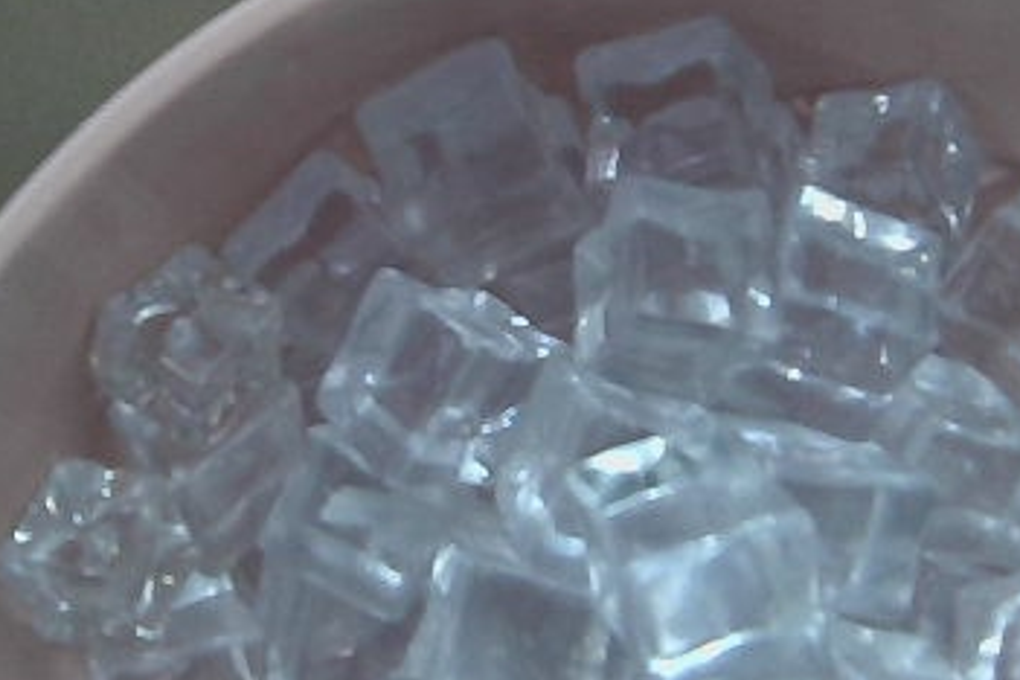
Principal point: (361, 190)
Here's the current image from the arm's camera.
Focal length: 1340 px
With the camera at the origin and axes x right, y down, z forward, what are the coordinates of the ice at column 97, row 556 in inches? (-1.4, 1.9, 7.1)
